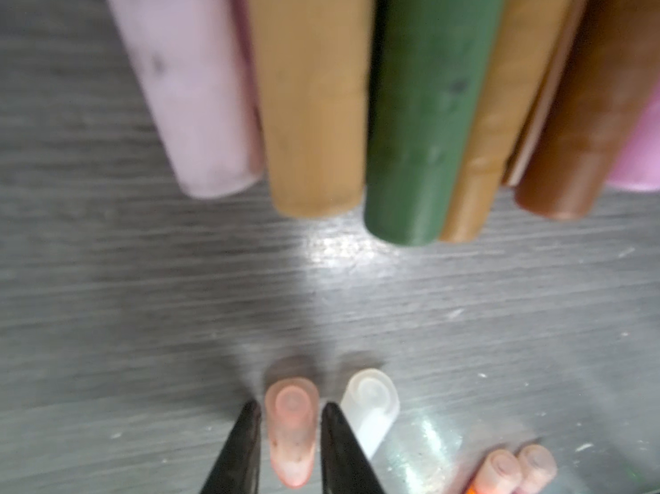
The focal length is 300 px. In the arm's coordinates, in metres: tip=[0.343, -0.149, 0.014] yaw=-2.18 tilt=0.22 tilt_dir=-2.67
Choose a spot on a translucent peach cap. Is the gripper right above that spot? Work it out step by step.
Translucent peach cap: pixel (293, 441)
Going straight down, the gripper lands at: (286, 425)
Offset right in the picture ≈ 0.001 m
Offset up in the picture ≈ 0.003 m
Picture right, in the arm's axes = (cos(yaw), sin(yaw)) = (cos(-2.18), sin(-2.18)) = (-0.572, -0.820)
Picture up, in the arm's axes = (-sin(yaw), cos(yaw)) = (0.820, -0.572)
Move = offset right * picture right + offset up * picture up = 0.001 * (-0.572, -0.820) + 0.003 * (0.820, -0.572) = (0.002, -0.003) m
Target = tip + move = (0.343, -0.149) + (0.002, -0.003) = (0.345, -0.152) m
Length of the move = sqrt(0.002^2 + (-0.003)^2) = 0.004 m
Lined up (within 0.02 m)? 0.004 < 0.02, so yes
